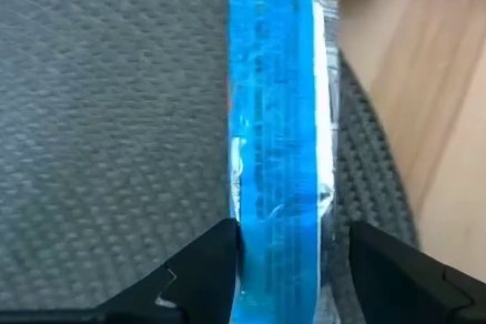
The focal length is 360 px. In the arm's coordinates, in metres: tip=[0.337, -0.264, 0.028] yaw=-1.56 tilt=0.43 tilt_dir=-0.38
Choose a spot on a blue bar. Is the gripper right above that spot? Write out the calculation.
Blue bar: at (277, 159)
Where the gripper would land: (293, 234)
Offset right in the picture ≈ -0.007 m
Offset up in the picture ≈ 0.022 m
Picture right, in the arm's axes = (cos(yaw), sin(yaw)) = (cos(-1.56), sin(-1.56)) = (0.011, -1.000)
Picture up, in the arm's axes = (-sin(yaw), cos(yaw)) = (1.000, 0.011)
Move = offset right × picture right + offset up × picture up = -0.007 × (0.011, -1.000) + 0.022 × (1.000, 0.011) = (0.022, 0.007) m
New position = tip + move = (0.337, -0.264) + (0.022, 0.007) = (0.359, -0.257) m
Length of the move = √(0.022² + 0.007²) = 0.023 m
Lined up (within 0.02 m)? 0.023 ≥ 0.02, so no
